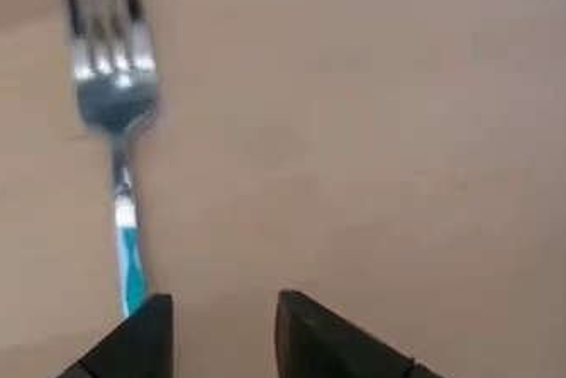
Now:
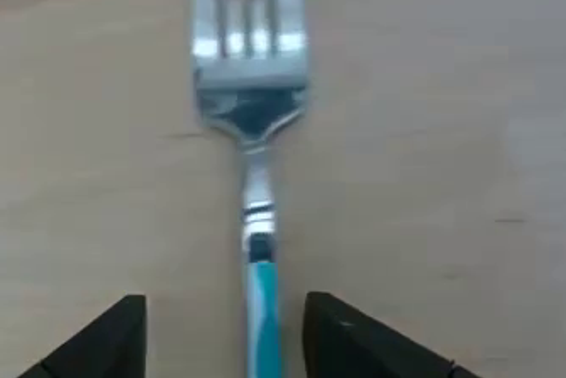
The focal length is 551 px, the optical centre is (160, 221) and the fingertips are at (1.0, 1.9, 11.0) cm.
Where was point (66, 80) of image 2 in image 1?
out of view
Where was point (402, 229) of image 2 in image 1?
[233, 201]
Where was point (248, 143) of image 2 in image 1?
[115, 140]
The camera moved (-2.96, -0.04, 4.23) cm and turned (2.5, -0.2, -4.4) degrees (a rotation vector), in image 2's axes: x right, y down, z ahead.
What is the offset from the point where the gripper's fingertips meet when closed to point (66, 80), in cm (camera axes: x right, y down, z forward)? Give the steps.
Match in image 1: out of view, so can't triangulate
Depth by eye ≈ 12.7 cm
Right of the camera = (x - centre x) * depth / focal length = (66 - 160) * 12.7 / 551 = -2.2 cm
Down from the camera = (y - centre y) * depth / focal length = (80 - 221) * 12.7 / 551 = -3.2 cm
From the fingertips = (right, down, depth) - fingertips = (-2.2, -3.2, 12.7) - (1.0, 1.9, 11.0) = (-3.2, -5.1, 1.7) cm
If I closed now, would that point be between the fingertips? no
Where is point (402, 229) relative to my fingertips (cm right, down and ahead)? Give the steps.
Match in image 1: (233, 201)
Lens distortion: small
Without the rotation = (233, 201) rotated by (-2.5, 0.2, 4.4) degrees = (235, 231)
Parallax in x = 235 - 402 = -167 px
Pixels from centre = 235 - 160 = 75 px
Depth = (focal length * move right - pixels from centre * move ahead) / parallax = (551 * (-2.96) - 75 * 4.23) / (-167) = (-1630.96 - 317.25) / (-167) = -1948.21 / (-167) = 11.7 cm
Right of the camera = (x - centre x) * depth / focal length = (402 - 160) * 11.7 / 551 = 5.1 cm
Down from the camera = (y - centre y) * depth / focal length = (229 - 221) * 11.7 / 551 = 0.2 cm
From the fingertips = (right, down, depth) - fingertips = (5.1, 0.2, 11.7) - (1.0, 1.9, 11.0) = (4.1, -1.7, 0.7) cm
If I closed now, would that point be between the fingertips? maybe
